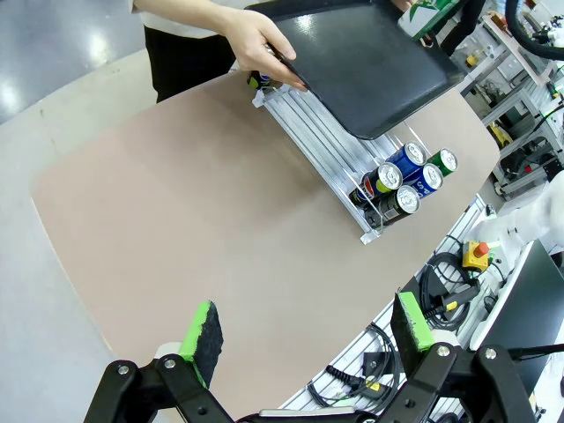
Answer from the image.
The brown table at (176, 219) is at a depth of 0.5 m.
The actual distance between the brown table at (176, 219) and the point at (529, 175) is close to 2.5 m.
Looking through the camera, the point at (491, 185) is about 2.2 m away.
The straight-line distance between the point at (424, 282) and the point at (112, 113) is 1.6 m.
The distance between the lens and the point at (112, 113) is 1.5 m.
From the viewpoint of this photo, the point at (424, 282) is 0.8 m away.
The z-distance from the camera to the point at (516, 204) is 1.9 m.
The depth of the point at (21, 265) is 1.1 m.
